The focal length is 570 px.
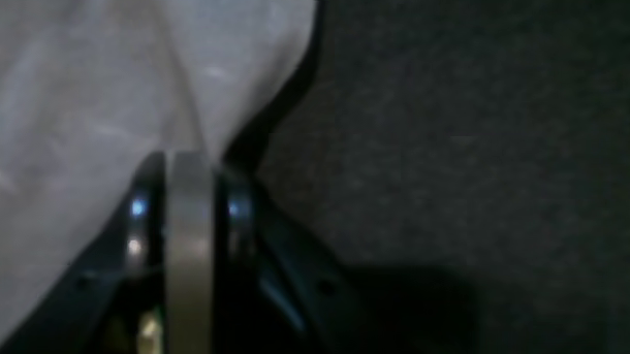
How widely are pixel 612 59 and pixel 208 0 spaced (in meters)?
0.08

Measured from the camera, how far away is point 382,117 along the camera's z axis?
131 millimetres

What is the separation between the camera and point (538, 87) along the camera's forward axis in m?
0.13

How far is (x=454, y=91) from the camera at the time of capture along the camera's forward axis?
0.13 metres

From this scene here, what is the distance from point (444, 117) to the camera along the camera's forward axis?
0.428ft

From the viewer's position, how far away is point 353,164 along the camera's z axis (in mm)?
130

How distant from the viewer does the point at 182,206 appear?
9.0 centimetres

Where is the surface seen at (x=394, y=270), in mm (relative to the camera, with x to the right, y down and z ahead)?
(16, 21, 127)

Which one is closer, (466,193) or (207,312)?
(207,312)

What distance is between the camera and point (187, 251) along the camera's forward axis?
8.5cm

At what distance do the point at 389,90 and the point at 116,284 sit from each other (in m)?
0.08

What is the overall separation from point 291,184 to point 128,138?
37 millimetres

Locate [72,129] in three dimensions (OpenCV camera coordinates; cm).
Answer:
(-5.3, -1.1, 12.0)

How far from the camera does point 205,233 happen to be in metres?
0.09

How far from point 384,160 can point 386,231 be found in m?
0.02

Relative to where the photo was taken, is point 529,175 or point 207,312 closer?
point 207,312

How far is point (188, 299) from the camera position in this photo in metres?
0.09

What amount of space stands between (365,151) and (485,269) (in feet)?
0.12

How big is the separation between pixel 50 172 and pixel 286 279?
0.07m

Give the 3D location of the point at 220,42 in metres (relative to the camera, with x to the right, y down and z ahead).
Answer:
(-0.020, -0.027, 0.118)
